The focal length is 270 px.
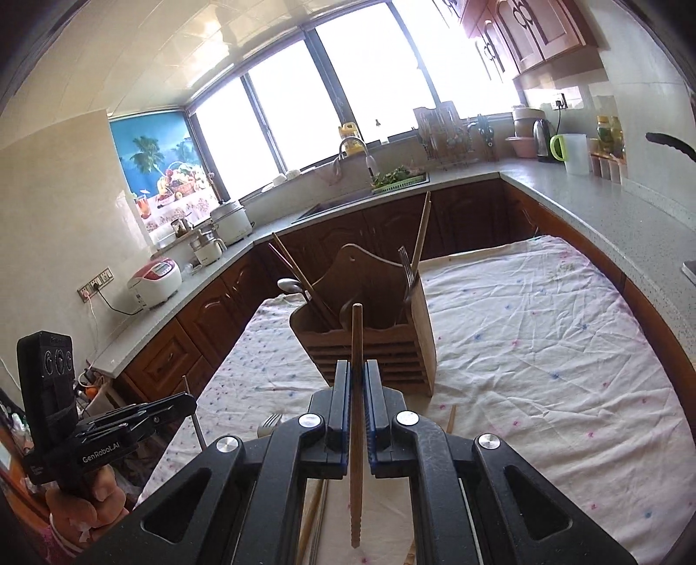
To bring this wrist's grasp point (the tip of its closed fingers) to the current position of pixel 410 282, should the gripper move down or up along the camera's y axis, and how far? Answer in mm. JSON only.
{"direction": "up", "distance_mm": 52}

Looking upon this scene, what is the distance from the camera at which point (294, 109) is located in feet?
5.545

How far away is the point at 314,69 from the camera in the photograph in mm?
1464

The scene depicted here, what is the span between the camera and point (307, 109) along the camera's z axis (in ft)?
5.483

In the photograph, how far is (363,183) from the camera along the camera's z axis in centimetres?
170.1

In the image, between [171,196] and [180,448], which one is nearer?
[180,448]

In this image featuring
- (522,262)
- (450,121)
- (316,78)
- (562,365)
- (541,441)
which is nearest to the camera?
(541,441)

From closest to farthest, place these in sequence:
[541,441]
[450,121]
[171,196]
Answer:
[541,441], [450,121], [171,196]

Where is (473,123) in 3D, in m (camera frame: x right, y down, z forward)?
(0.685, -0.996, 1.176)

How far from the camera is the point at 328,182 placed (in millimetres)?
1765

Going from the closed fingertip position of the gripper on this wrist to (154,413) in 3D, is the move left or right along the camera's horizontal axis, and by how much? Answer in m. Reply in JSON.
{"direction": "left", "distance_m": 0.152}

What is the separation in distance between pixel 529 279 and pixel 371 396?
1.465 ft

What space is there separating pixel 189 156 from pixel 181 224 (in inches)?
30.67

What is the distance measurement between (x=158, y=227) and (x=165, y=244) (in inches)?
7.41

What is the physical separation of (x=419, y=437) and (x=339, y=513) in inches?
9.16

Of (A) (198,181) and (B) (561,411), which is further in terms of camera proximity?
(A) (198,181)

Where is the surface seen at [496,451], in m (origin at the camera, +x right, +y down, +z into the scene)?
(0.040, 0.043, 0.058)

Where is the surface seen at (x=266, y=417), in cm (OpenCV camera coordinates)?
(-13.3, 18.1, 36.4)

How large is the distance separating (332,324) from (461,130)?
146.9cm

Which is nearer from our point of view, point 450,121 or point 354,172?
point 450,121

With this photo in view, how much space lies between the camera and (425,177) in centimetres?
129.8

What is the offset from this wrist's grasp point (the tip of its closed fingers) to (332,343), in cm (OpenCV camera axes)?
(-2.6, 1.5, 17.3)

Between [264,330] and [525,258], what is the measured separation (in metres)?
0.595

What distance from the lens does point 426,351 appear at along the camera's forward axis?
0.956ft

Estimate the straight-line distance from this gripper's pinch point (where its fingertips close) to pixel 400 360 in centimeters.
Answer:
16.4

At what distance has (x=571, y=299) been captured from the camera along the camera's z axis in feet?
1.054

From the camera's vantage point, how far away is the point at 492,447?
0.198ft
